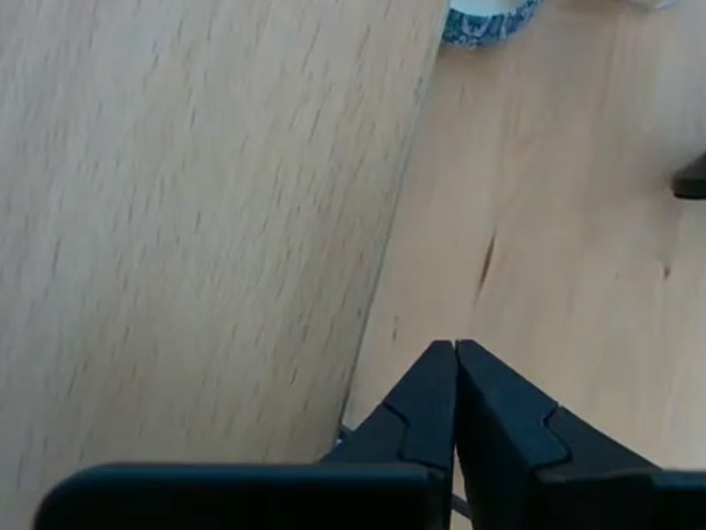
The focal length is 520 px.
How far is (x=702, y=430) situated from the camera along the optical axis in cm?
23.4

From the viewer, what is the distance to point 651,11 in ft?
0.76

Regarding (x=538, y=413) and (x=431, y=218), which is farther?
(x=431, y=218)

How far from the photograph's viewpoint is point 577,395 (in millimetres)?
235

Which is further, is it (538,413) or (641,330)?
(641,330)

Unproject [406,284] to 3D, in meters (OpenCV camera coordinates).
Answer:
(0.025, 0.009, 0.236)

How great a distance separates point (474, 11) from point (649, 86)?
96 mm

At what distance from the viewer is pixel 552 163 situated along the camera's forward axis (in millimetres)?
233

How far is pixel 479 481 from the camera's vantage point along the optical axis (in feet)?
0.26

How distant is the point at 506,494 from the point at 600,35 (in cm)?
23.5

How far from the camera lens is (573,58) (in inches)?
9.11

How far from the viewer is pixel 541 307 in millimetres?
235

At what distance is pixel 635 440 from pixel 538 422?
0.697 feet

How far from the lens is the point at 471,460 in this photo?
83mm

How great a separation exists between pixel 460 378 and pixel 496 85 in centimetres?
18.5

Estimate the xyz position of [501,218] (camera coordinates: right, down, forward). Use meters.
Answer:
(0.069, -0.021, 0.234)

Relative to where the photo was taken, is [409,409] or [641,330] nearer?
[409,409]

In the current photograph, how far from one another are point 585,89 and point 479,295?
0.11 meters

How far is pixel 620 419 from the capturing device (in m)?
0.23

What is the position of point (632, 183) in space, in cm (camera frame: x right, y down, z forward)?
(13.2, -3.9, 23.2)

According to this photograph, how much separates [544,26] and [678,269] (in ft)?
0.43
